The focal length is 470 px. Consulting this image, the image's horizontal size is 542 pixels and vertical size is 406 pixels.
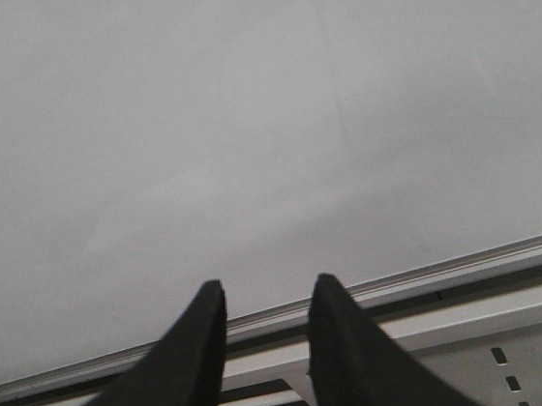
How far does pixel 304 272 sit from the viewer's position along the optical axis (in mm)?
304

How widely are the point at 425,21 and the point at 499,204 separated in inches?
4.41

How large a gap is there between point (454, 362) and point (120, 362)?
0.837 feet

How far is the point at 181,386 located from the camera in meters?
0.07

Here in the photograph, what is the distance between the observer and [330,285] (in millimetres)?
106

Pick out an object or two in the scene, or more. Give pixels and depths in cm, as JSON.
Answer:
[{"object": "rail", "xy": [441, 276], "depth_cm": 29.5}]

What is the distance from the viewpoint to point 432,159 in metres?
0.24

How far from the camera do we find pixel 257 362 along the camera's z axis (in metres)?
0.37

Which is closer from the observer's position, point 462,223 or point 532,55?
point 532,55

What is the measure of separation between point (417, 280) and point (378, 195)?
0.08 meters

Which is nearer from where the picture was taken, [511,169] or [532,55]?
[532,55]

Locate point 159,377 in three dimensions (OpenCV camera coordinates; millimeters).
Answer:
(-17, 26, 74)

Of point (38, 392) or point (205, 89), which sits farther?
point (38, 392)

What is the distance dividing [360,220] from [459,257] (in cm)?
6.7

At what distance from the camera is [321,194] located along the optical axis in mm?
261

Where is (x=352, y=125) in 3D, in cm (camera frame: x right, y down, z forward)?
(4.0, -3.8, 23.2)

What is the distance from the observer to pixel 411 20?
198 millimetres

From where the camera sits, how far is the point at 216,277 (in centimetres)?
31.4
